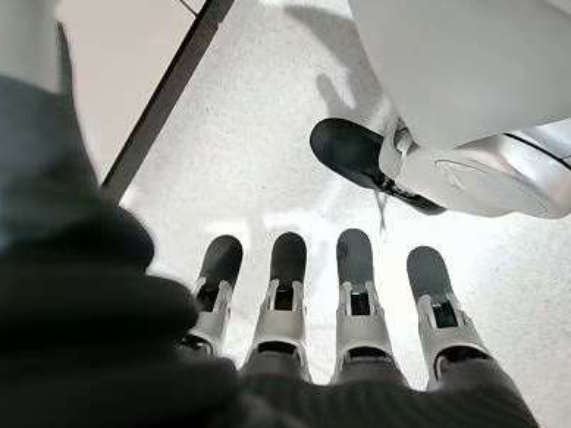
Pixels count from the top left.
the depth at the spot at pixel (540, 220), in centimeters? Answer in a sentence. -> In camera coordinates, the spot at pixel (540, 220) has a depth of 61.8cm.
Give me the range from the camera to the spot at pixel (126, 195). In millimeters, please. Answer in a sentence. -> The z-distance from the camera to the spot at pixel (126, 195) is 606mm.
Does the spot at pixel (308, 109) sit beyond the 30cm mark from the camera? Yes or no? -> yes
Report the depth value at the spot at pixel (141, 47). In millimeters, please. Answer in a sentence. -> The distance from the camera to the spot at pixel (141, 47) is 475mm.
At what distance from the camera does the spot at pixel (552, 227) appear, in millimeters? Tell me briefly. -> The spot at pixel (552, 227) is at a depth of 617mm.
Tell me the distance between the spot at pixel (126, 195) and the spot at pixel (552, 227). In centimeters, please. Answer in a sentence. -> The real-world distance between the spot at pixel (126, 195) and the spot at pixel (552, 227) is approximately 56.1cm.
